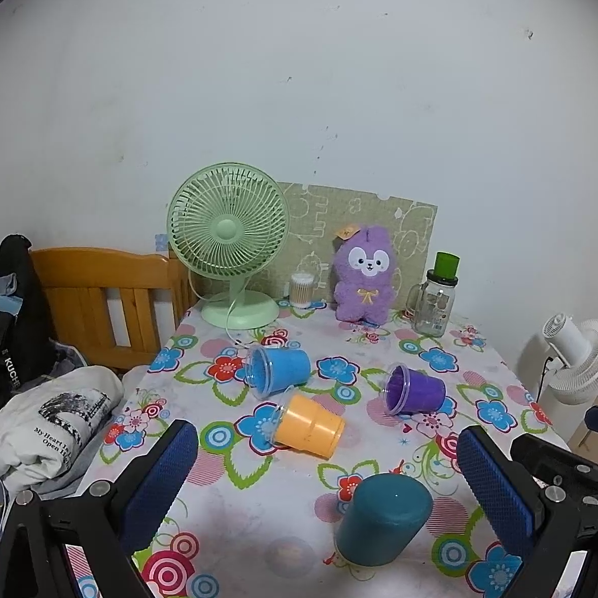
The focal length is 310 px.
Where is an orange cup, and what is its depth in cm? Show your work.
Position in the image: (312, 428)
Opposite edges: (279, 413), (339, 438)
Size in the image = sqrt((339 - 279)**2 + (438 - 413)**2) = 65 px
Physical size ~ 7.4 cm
Distance from the camera = focal length * physical size / size in the image = 310 * 7.4 / 65 = 35.3 cm
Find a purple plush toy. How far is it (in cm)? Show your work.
Position in the image: (365, 259)
Opposite edges: (364, 226), (364, 319)
Size in the image = 319 - 226 = 93 px
Physical size ~ 21.3 cm
Distance from the camera = focal length * physical size / size in the image = 310 * 21.3 / 93 = 71.0 cm
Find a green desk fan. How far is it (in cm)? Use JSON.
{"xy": [227, 218], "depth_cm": 47.0}
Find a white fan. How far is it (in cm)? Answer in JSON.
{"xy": [588, 351], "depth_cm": 66.9}
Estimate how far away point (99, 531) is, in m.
0.048
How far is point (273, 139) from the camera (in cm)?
59.4
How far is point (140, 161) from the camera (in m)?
0.578
